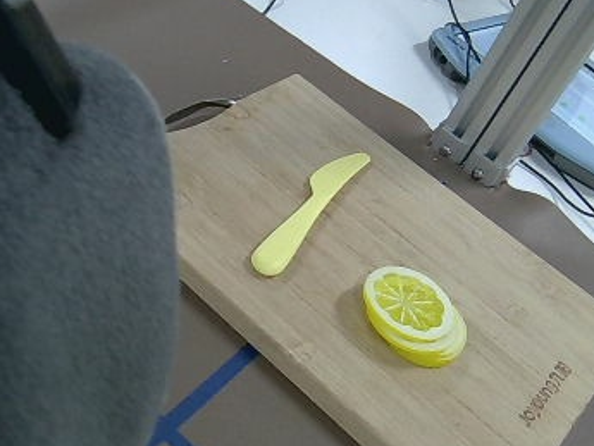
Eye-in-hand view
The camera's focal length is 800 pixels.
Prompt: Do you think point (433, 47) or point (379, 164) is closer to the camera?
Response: Point (379, 164).

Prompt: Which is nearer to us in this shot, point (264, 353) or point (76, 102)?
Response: Point (76, 102).

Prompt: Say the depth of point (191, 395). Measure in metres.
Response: 0.436 m.

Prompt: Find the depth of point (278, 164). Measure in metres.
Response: 0.583 m.

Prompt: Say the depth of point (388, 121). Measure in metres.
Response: 0.695 m.

